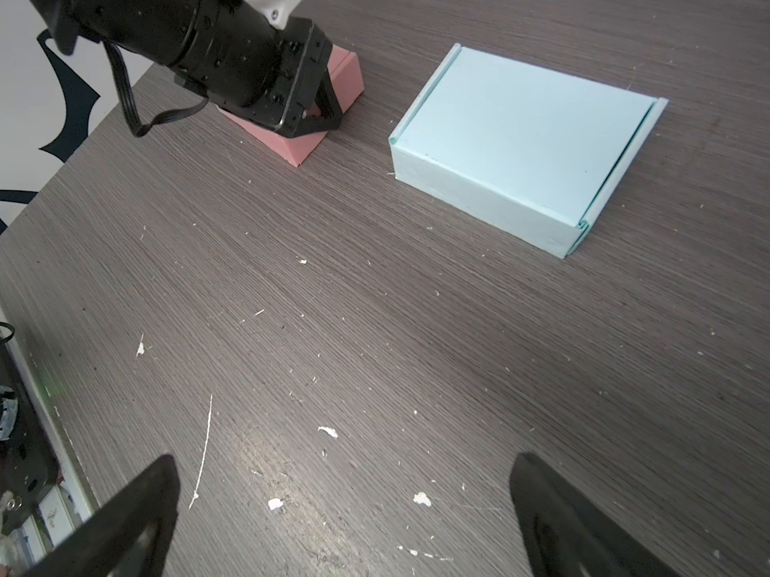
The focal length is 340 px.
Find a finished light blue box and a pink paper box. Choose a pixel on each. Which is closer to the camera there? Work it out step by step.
Finished light blue box: at (516, 139), depth ≈ 24.0 cm
Pink paper box: at (296, 148), depth ≈ 32.9 cm
Depths: 24.0 < 32.9
Closer to the camera: finished light blue box
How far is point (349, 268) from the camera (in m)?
0.292
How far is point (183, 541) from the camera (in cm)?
25.6
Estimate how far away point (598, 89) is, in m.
0.234
